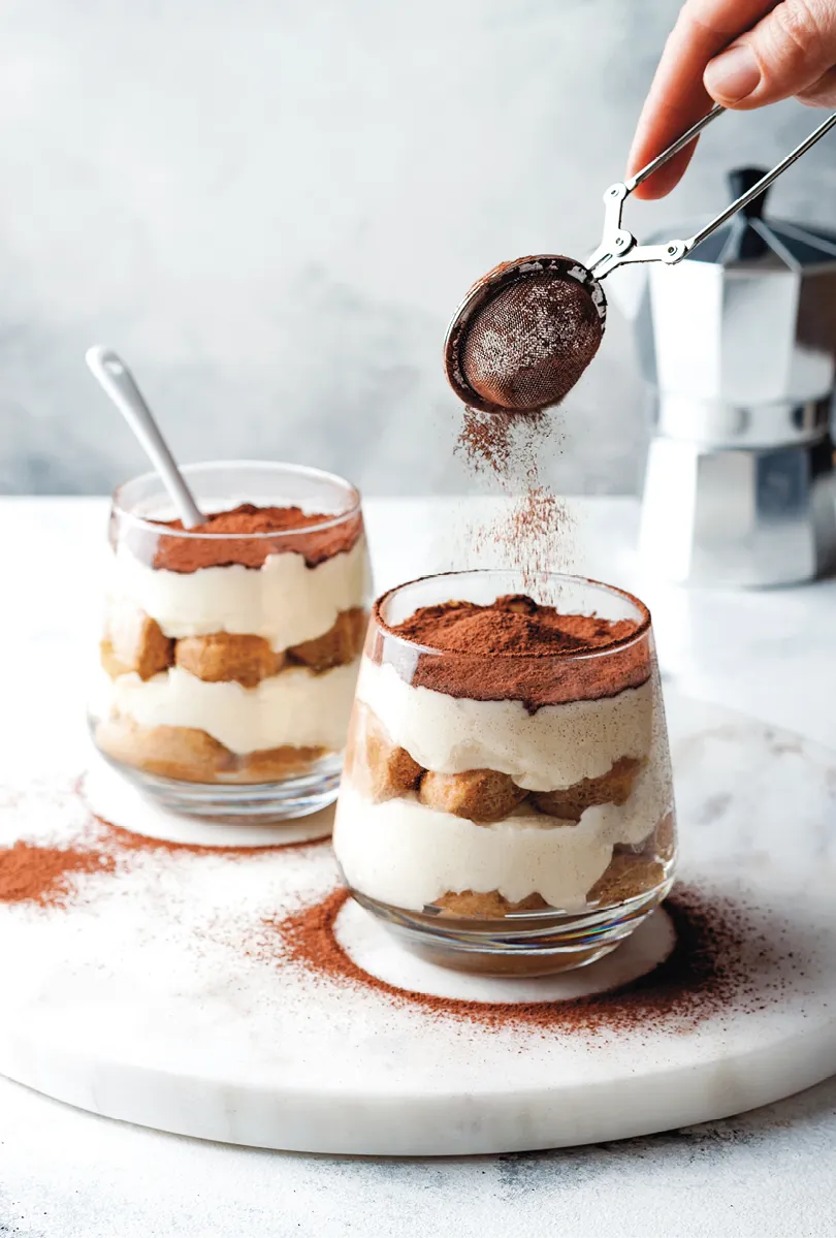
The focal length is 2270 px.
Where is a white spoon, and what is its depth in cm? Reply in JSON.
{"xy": [143, 429], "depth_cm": 68.0}
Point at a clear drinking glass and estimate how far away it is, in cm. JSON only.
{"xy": [509, 783], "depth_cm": 55.6}
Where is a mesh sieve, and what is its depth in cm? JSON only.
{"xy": [525, 335], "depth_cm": 60.3}
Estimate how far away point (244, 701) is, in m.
0.65
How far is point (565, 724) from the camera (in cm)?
55.4
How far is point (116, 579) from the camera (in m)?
0.66
